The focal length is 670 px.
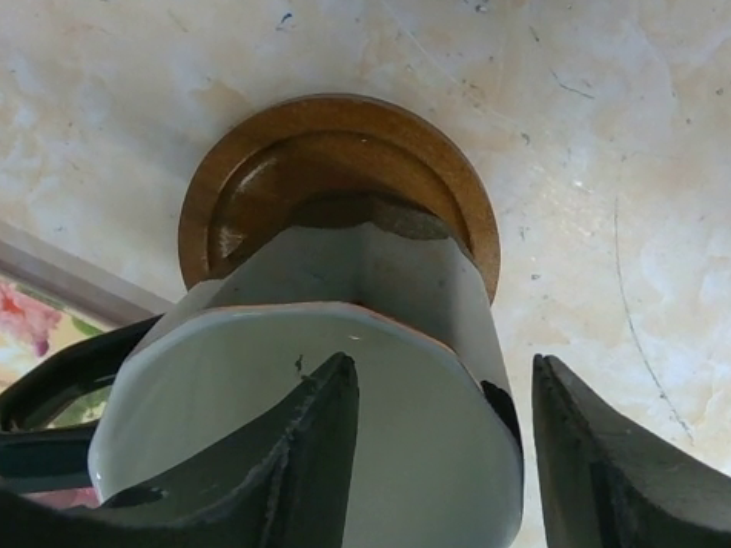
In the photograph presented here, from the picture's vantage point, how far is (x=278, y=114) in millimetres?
215

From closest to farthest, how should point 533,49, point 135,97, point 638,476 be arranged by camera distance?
point 638,476, point 533,49, point 135,97

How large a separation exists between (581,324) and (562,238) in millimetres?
35

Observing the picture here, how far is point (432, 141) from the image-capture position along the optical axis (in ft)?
0.70

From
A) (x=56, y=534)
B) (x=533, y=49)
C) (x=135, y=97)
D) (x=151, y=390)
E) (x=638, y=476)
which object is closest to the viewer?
(x=56, y=534)

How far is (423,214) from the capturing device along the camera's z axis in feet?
0.68

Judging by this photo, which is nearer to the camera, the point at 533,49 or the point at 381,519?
the point at 381,519

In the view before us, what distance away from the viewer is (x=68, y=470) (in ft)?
0.51

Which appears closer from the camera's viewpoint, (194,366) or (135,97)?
(194,366)

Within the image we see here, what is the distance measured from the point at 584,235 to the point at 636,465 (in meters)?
0.16

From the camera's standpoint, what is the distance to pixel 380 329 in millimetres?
127

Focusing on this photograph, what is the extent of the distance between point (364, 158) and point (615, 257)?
3.73 inches

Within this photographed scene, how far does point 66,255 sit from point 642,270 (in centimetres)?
20.8

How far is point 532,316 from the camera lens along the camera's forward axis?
0.790 feet

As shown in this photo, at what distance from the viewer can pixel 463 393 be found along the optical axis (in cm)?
12.9

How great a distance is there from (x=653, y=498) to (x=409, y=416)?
75 millimetres

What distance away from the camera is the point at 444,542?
0.14m

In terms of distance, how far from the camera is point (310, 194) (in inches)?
8.61

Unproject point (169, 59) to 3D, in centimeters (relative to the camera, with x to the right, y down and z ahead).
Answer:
(-6.2, -6.8, 22.1)

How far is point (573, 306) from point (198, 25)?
0.518 feet

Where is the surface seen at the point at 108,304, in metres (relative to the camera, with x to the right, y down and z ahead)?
(-0.094, 0.011, 0.257)

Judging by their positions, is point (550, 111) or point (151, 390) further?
point (550, 111)

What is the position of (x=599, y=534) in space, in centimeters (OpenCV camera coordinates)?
(2.9, 3.2, 7.9)
